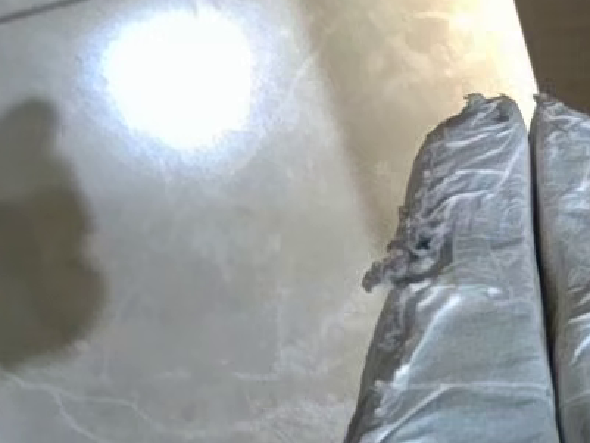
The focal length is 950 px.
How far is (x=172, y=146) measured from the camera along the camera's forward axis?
69.6cm

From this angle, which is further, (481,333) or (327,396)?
(327,396)

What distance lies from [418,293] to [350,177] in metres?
0.64

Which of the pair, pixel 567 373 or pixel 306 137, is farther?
pixel 306 137

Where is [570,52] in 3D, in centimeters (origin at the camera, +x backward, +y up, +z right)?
(-47.7, 8.8, 14.3)

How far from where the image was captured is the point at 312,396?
0.74 meters

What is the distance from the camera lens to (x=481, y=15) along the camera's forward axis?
2.403ft

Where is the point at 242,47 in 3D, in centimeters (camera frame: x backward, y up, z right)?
(-69.6, 12.5, -3.6)

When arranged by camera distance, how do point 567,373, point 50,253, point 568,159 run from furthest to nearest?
point 50,253, point 568,159, point 567,373

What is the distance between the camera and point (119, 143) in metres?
0.69

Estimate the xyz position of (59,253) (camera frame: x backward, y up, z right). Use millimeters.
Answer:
(-690, -22, -158)

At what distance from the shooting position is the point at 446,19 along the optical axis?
2.381 feet

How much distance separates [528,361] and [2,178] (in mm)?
632

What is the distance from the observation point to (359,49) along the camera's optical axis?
28.12 inches

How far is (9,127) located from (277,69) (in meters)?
0.19

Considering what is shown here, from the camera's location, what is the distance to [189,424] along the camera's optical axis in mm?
725

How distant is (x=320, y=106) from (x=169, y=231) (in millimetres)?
142

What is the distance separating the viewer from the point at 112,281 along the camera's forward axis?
70.0 centimetres

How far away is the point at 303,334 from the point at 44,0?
0.983ft

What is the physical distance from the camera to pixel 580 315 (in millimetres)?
85

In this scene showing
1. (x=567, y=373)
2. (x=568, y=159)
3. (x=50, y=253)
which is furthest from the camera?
(x=50, y=253)

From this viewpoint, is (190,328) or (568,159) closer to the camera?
(568,159)
